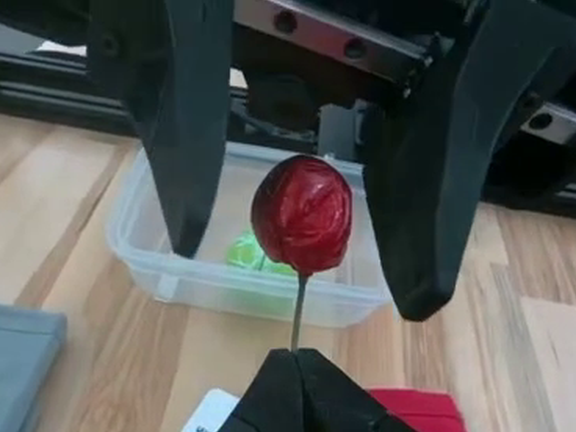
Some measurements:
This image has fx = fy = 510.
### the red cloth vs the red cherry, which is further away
The red cloth.

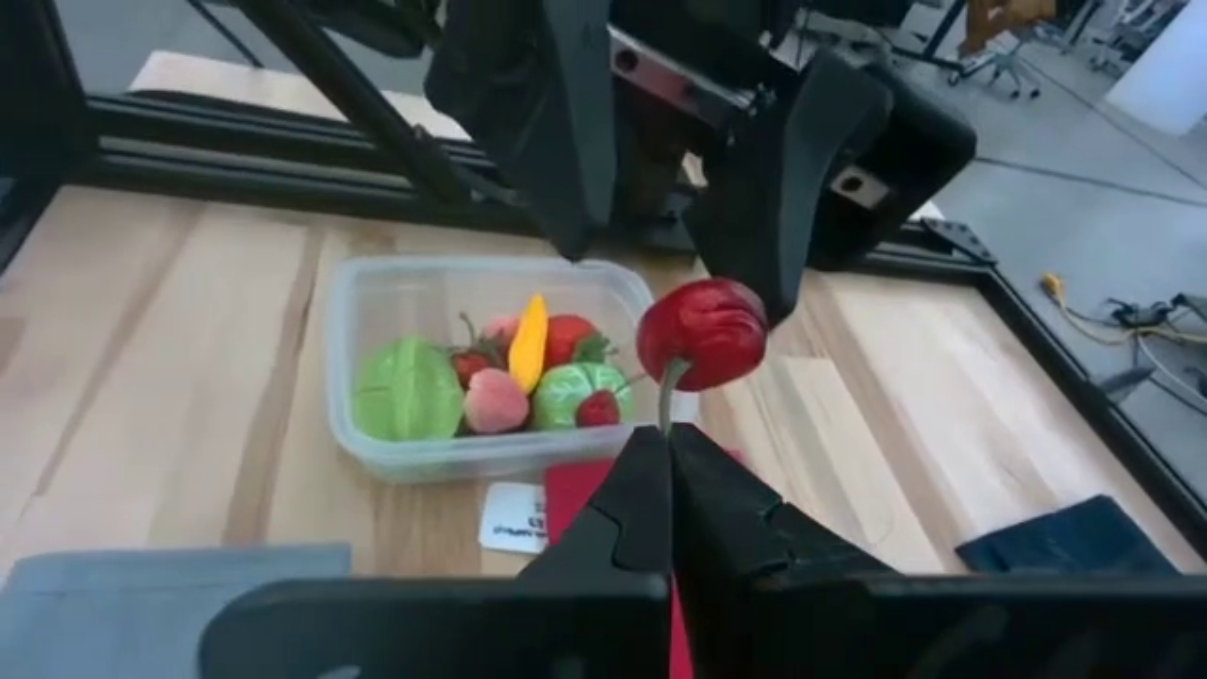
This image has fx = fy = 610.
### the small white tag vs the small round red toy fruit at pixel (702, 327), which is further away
The small white tag.

